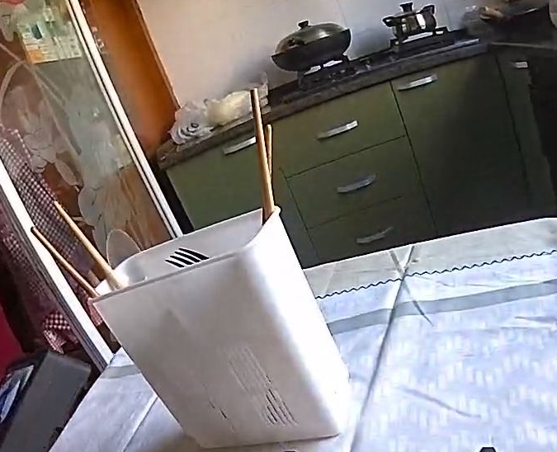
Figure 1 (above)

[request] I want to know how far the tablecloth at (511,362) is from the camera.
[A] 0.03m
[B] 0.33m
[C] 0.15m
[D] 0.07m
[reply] [B] 0.33m
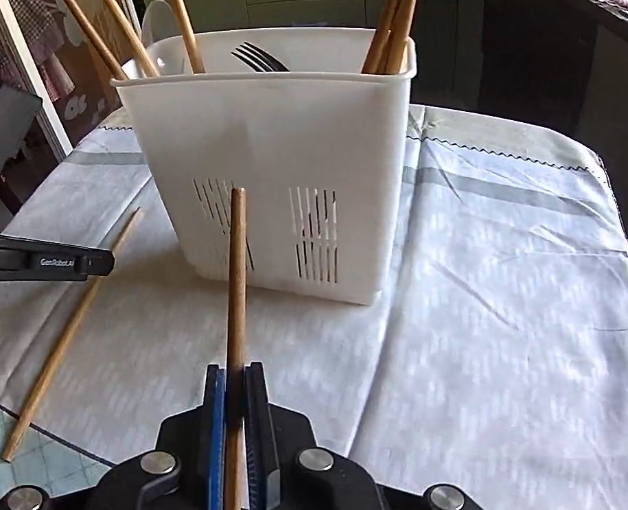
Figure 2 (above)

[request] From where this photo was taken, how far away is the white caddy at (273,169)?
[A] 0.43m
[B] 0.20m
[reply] [B] 0.20m
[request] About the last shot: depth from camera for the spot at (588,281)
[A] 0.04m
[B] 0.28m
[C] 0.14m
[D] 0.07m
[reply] [B] 0.28m
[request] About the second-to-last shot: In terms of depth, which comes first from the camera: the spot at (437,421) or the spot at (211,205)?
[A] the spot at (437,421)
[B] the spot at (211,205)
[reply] [A] the spot at (437,421)
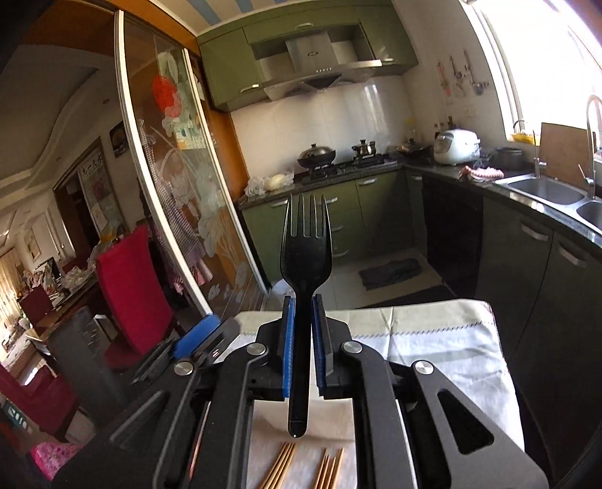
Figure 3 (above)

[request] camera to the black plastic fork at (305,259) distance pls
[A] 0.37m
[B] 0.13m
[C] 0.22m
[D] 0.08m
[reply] [B] 0.13m
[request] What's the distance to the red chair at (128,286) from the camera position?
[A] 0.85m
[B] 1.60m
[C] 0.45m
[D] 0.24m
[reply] [A] 0.85m
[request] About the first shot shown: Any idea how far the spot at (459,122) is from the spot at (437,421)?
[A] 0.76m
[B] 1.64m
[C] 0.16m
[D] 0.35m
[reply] [B] 1.64m
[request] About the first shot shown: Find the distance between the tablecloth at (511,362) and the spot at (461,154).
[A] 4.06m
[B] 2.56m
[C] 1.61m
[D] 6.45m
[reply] [C] 1.61m
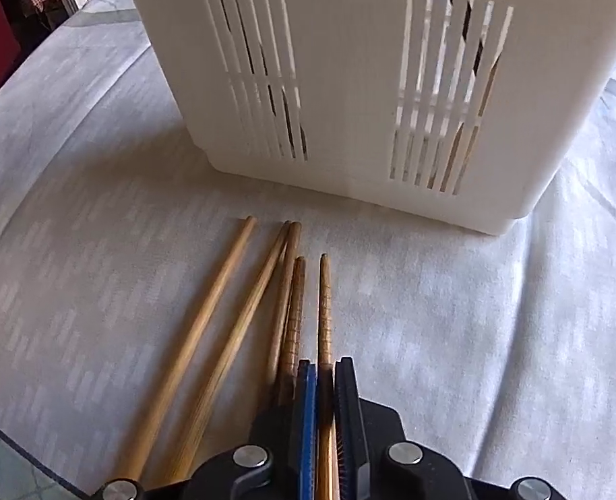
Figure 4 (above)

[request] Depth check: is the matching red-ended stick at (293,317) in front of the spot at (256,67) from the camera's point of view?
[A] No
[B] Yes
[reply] [A] No
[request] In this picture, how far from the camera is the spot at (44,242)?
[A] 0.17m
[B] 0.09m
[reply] [A] 0.17m
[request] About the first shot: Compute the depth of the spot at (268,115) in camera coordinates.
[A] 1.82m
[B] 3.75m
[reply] [A] 1.82m
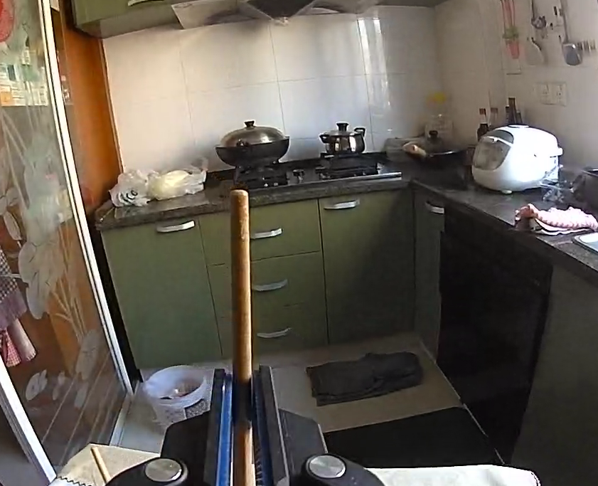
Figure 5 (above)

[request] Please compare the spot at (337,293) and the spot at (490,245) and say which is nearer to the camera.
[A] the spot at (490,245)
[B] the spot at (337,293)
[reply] [A] the spot at (490,245)
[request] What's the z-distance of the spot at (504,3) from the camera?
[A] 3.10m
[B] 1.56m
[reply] [B] 1.56m
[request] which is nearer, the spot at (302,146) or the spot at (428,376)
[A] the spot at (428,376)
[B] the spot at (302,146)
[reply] [A] the spot at (428,376)
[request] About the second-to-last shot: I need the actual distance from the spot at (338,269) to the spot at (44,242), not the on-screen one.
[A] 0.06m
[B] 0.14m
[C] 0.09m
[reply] [B] 0.14m
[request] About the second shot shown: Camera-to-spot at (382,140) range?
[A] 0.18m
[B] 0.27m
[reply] [A] 0.18m
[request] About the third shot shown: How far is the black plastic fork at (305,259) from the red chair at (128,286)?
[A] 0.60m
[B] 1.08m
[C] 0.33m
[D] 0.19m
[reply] [B] 1.08m
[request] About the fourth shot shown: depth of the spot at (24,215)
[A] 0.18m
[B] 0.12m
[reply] [A] 0.18m
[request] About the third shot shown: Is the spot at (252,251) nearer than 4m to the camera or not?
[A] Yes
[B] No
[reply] [A] Yes
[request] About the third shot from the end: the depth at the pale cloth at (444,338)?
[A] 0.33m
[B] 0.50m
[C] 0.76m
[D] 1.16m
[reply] [A] 0.33m
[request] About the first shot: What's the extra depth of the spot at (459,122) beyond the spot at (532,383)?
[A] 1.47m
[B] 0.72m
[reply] [A] 1.47m
